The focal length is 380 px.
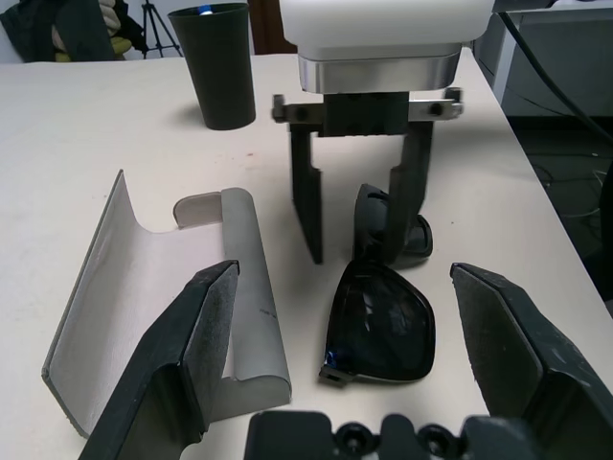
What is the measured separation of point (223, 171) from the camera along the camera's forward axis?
0.343 m

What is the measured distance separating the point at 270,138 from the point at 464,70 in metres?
0.313

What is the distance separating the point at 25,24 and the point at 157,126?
4.783 ft

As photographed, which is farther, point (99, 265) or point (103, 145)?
point (103, 145)

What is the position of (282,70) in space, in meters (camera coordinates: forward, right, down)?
(0.603, -0.039, -0.264)

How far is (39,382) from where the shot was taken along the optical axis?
0.184 metres

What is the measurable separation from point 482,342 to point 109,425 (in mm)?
87

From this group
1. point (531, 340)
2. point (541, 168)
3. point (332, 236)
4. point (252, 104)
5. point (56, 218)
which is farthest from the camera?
point (541, 168)

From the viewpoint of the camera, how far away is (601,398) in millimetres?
64

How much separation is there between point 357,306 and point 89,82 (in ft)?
2.262

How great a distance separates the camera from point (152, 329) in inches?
3.23

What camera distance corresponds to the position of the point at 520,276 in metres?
0.209

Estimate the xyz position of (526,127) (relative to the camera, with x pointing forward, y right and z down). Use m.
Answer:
(1.921, 1.140, -0.551)

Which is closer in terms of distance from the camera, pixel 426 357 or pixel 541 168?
pixel 426 357

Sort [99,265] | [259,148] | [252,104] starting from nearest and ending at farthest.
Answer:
[99,265]
[259,148]
[252,104]

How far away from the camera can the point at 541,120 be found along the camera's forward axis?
1.875 metres

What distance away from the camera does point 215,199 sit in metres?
0.262

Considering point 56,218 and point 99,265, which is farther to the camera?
point 56,218

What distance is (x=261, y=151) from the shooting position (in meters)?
0.369

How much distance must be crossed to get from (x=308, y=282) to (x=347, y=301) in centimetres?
4.3

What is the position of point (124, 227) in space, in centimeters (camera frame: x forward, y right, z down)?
(23.5, -11.4, -0.4)

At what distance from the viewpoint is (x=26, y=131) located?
1.558 feet

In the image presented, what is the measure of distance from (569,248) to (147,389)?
0.240 metres
